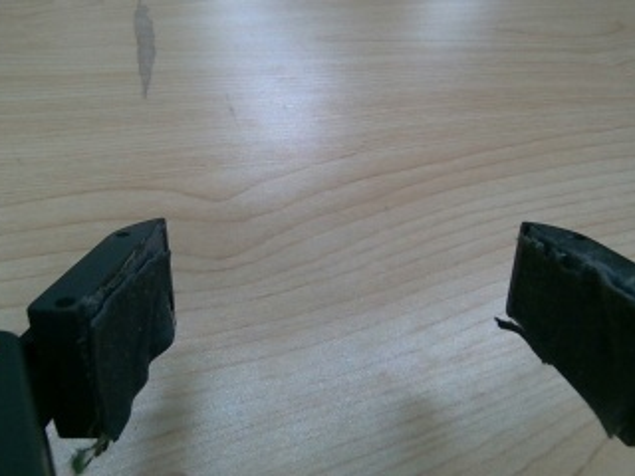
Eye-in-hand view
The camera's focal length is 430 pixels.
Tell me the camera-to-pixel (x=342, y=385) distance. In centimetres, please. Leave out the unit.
11.1
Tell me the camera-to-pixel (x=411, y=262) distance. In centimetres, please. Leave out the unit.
14.0
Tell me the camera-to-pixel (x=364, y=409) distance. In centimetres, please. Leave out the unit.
10.8
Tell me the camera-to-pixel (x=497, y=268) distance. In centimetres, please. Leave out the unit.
14.4
